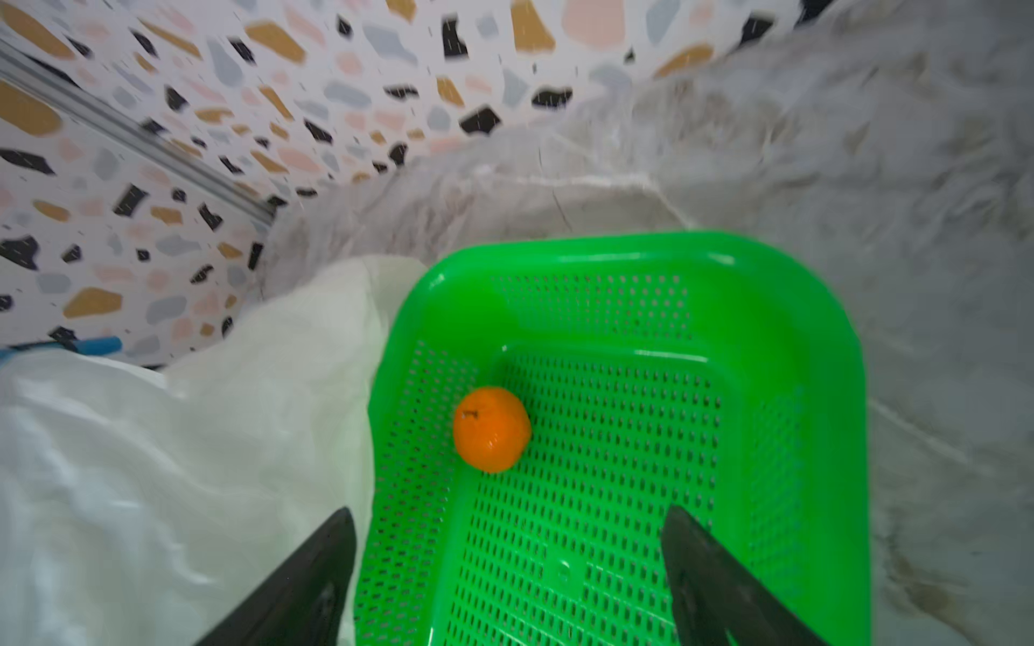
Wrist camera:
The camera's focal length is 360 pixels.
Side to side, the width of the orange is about 58 millimetres.
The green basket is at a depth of 255 millimetres.
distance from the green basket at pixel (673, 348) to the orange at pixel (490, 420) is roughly 139 millimetres
